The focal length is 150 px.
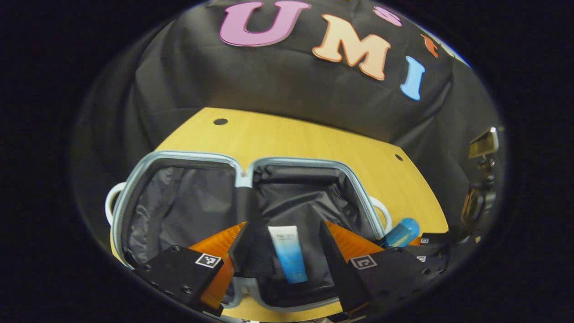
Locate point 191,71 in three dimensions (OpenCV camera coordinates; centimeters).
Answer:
(-38.2, -41.2, 38.3)

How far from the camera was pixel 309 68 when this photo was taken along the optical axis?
0.425 metres

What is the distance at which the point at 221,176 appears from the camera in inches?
9.72

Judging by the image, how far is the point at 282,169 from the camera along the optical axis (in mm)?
281

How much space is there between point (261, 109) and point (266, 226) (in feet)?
1.654

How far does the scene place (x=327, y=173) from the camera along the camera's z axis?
30.6 centimetres

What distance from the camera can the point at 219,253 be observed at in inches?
2.88

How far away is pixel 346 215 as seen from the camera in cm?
26.6

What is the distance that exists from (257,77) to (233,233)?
21.65 inches

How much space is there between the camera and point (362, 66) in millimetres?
400

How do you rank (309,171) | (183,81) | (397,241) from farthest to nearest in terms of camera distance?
(183,81) → (309,171) → (397,241)

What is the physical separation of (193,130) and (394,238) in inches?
23.79

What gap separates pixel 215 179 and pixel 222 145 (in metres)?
0.176

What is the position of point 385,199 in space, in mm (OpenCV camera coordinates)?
(293, 125, 347)

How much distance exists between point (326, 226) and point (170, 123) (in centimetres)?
79.3

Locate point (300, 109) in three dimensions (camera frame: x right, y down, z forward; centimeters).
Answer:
(5.3, -24.0, 56.4)

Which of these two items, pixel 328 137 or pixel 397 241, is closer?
pixel 397 241

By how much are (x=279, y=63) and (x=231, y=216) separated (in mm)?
536

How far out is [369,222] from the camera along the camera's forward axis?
0.698ft

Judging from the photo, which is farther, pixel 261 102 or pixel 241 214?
pixel 261 102

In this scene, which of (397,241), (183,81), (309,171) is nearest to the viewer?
(397,241)

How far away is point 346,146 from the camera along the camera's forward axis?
0.526 m

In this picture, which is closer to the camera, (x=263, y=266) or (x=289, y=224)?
(x=263, y=266)
